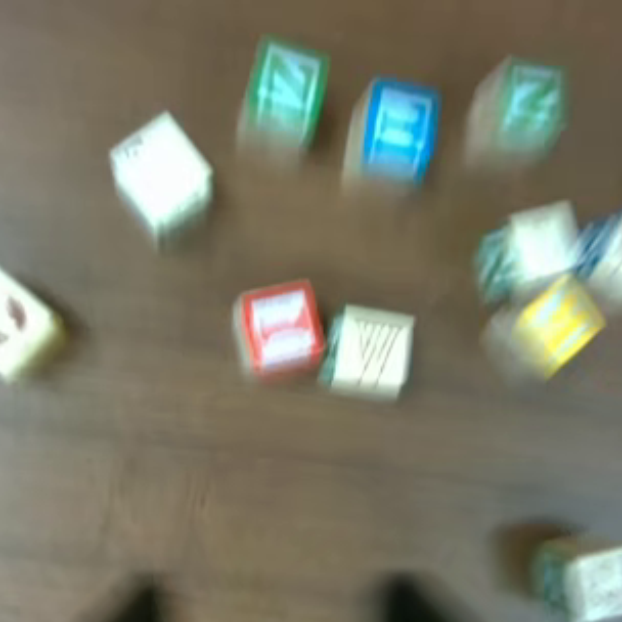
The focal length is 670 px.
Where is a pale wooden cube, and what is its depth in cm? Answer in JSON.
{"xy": [371, 334], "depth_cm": 29.2}
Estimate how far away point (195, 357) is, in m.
0.305
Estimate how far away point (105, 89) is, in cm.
30.7
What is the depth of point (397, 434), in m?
0.321
